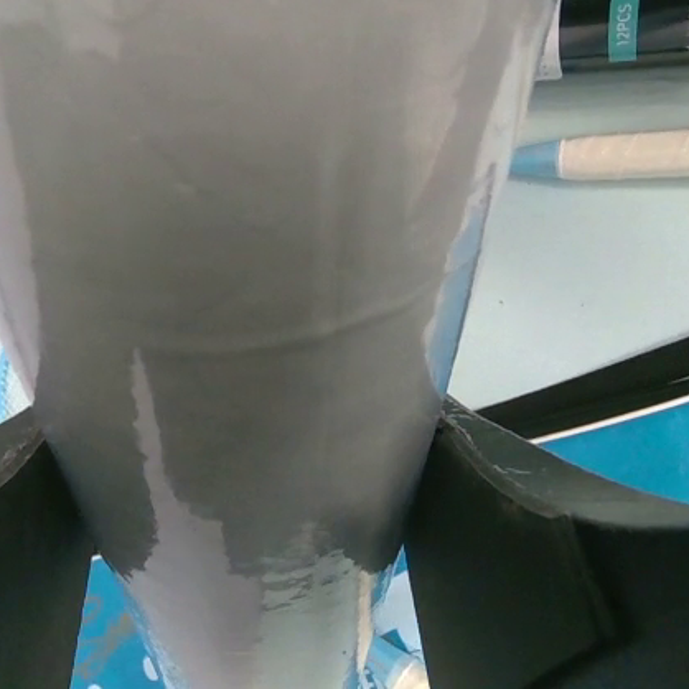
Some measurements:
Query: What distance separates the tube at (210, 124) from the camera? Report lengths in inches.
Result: Approx. 2.0 inches.
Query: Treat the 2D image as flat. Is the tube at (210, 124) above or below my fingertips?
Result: Above.
